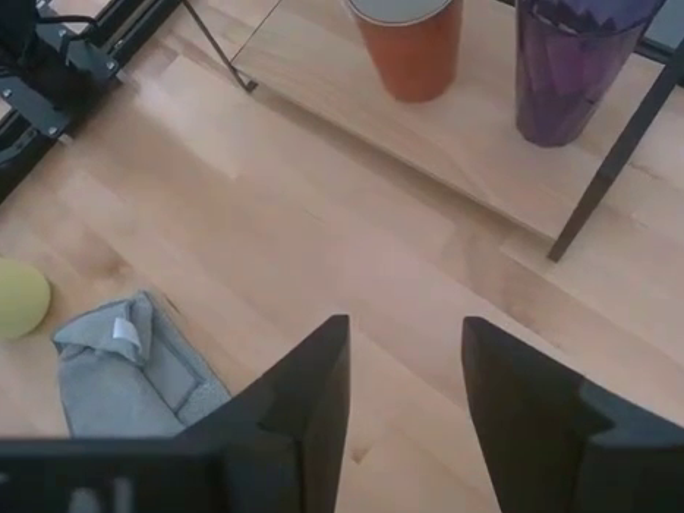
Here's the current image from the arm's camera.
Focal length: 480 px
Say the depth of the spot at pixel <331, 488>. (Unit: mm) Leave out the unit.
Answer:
79
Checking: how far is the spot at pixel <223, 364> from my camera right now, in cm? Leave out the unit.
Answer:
48.2
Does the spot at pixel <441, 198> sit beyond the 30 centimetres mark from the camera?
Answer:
Yes
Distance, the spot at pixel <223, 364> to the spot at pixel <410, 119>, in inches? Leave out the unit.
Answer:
12.1
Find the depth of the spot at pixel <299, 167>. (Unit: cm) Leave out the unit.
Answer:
52.7
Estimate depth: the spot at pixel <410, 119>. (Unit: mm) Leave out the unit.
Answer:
461
